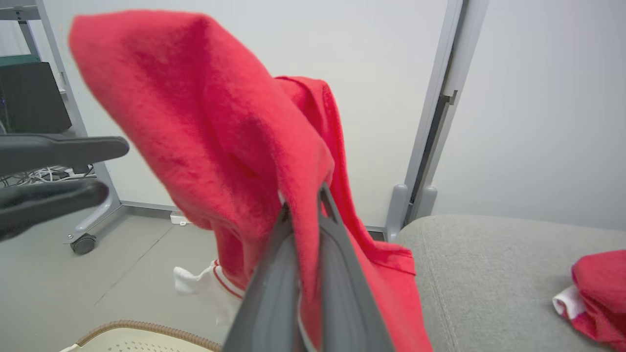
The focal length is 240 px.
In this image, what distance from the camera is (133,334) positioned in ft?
1.321

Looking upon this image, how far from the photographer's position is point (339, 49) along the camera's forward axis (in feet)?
1.750

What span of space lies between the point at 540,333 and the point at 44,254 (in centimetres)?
117.3

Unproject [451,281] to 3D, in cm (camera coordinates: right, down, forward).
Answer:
(16.9, 12.8, 28.2)

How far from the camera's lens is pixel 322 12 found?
503mm

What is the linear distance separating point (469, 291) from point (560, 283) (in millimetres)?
102

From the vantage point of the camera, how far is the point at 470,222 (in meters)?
0.375

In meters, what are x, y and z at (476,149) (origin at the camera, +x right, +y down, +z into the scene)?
(0.424, -0.064, 0.605)

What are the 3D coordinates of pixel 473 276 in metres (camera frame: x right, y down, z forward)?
(0.193, 0.121, 0.277)

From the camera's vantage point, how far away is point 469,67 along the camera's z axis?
517 millimetres

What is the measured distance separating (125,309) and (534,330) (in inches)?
31.09

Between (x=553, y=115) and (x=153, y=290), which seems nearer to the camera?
(x=553, y=115)

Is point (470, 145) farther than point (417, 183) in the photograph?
No

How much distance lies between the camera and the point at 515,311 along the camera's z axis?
0.231 m

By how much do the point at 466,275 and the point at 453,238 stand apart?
0.227 ft

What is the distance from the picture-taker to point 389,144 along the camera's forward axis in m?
0.627

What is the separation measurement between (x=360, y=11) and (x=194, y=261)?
788mm

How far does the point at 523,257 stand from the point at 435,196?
401 mm

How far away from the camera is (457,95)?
0.549 metres

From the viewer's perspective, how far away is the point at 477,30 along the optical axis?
0.482 meters
